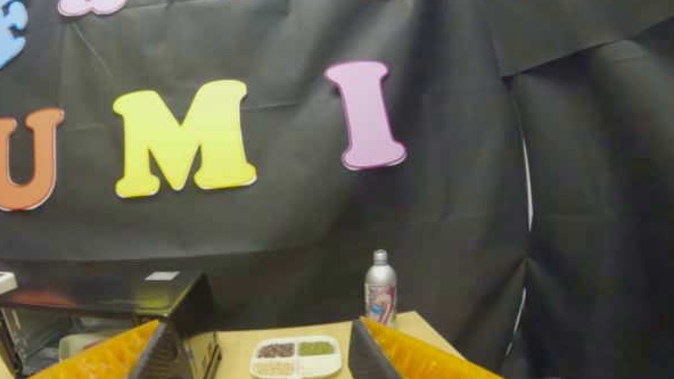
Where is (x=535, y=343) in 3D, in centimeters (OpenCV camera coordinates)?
(58.5, 47.1, 82.3)

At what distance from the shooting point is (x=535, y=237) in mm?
872

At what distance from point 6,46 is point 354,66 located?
1.034 meters

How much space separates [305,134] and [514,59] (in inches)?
24.55

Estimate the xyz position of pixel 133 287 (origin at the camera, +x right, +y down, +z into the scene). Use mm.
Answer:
(-319, 185, 503)

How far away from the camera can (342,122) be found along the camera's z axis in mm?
858

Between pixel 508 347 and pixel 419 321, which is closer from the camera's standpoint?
pixel 419 321

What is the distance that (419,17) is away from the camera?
0.894 metres

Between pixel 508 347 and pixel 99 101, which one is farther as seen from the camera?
pixel 508 347

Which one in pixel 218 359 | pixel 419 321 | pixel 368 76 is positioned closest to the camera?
pixel 218 359

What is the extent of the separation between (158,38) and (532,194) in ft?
3.581

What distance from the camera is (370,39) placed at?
88.3 centimetres

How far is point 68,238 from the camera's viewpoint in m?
0.726

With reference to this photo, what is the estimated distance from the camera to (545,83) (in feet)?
2.517

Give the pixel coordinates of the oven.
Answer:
[107,327]

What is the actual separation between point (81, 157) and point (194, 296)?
0.548 meters

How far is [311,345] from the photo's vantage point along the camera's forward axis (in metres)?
0.644

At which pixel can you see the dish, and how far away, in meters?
[296, 360], 0.586 meters

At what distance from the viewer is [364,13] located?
2.922ft
